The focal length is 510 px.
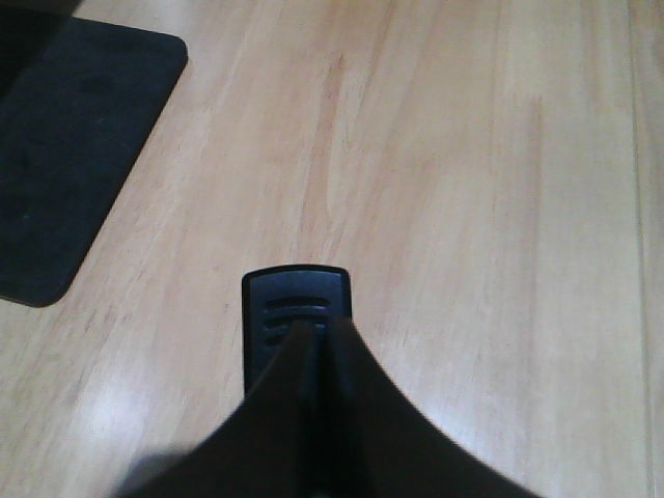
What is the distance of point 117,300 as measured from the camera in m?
0.23

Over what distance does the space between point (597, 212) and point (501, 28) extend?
131 mm

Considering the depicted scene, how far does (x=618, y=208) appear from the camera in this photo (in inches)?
9.87

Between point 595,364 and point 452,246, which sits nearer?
point 595,364

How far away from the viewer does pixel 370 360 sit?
0.10m

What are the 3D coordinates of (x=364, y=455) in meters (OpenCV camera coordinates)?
(0.006, 0.029, 0.066)

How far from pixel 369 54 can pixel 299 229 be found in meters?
0.12

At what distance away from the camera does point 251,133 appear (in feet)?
0.91

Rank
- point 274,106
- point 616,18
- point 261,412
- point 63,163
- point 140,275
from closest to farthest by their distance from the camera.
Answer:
1. point 261,412
2. point 140,275
3. point 63,163
4. point 274,106
5. point 616,18

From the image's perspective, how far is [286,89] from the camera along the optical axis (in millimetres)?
291

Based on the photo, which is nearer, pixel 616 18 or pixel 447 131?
pixel 447 131

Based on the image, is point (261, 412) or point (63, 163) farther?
point (63, 163)

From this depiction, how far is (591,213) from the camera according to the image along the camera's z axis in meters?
0.25

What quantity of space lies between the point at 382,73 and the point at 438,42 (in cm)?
4.2

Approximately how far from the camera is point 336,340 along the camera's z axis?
103mm

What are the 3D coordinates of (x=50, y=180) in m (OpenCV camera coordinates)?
(-0.134, -0.024, 0.256)

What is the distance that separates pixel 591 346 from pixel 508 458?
0.06 m

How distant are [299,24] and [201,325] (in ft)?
0.64

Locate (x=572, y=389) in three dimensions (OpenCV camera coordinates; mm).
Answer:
(104, 66, 214)

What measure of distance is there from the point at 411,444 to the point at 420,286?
0.566 feet

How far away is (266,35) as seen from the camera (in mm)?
311

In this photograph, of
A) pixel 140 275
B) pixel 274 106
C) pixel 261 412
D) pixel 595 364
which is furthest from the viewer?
pixel 274 106

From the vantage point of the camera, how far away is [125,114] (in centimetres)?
27.6
